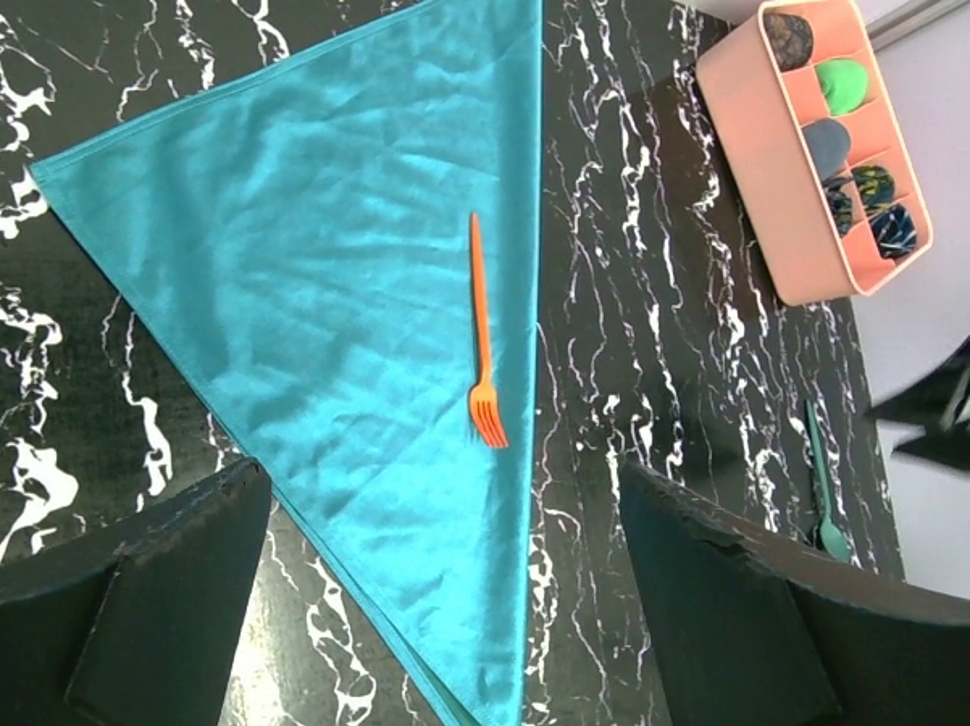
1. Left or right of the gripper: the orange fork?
To reach the orange fork, the hand has to go right.
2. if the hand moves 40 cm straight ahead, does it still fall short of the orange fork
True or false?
False
